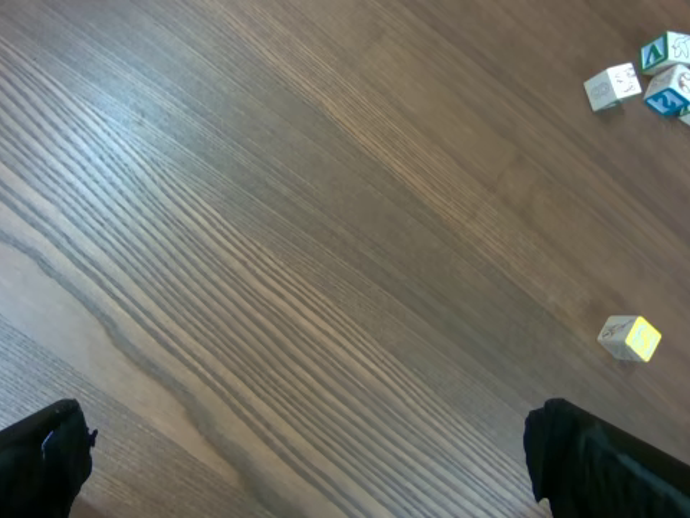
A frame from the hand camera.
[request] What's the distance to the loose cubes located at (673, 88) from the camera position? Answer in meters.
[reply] 0.467 m
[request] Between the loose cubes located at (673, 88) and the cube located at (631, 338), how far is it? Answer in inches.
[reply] 9.8 in
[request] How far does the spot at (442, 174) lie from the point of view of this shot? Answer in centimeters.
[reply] 41.3 cm
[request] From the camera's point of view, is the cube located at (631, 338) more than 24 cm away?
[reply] yes
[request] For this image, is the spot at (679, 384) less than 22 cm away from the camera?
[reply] no
